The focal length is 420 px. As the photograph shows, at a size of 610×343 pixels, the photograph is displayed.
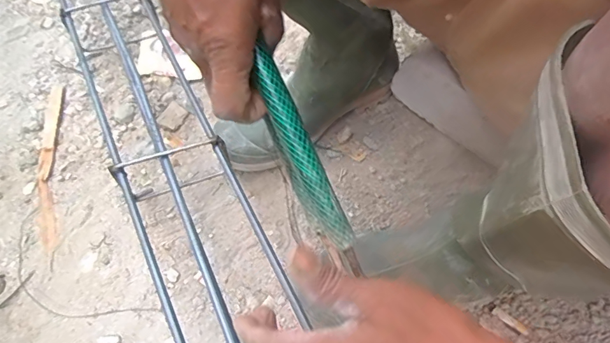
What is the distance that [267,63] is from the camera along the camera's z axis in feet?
0.904

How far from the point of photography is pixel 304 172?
27.8cm

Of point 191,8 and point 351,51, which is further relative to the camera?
point 351,51

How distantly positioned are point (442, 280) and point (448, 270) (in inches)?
0.59

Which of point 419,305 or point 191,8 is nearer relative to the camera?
point 419,305

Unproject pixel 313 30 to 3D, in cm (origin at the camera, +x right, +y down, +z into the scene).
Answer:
(0.9, -15.4, 46.5)

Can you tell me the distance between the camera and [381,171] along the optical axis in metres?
0.528

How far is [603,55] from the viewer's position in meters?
0.134

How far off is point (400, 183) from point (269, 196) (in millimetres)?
161

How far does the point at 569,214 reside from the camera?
0.526ft

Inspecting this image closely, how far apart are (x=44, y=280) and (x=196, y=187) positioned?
188 millimetres

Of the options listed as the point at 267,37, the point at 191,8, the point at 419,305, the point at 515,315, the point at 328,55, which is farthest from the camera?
the point at 328,55

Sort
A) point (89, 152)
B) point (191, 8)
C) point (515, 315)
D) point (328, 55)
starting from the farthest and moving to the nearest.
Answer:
point (89, 152)
point (328, 55)
point (515, 315)
point (191, 8)

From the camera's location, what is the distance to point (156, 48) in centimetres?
65.3

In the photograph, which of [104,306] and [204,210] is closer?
[104,306]

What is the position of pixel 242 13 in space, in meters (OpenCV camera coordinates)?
(-0.037, -0.094, 0.252)

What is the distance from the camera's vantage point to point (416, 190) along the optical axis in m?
0.513

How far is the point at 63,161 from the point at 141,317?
0.238 meters

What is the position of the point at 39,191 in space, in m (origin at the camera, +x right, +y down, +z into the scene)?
(-0.323, 0.024, 0.517)

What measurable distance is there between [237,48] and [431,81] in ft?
1.029

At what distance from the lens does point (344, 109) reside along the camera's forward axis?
1.792ft

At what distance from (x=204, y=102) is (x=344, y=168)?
8.62 inches

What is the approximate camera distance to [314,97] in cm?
50.6
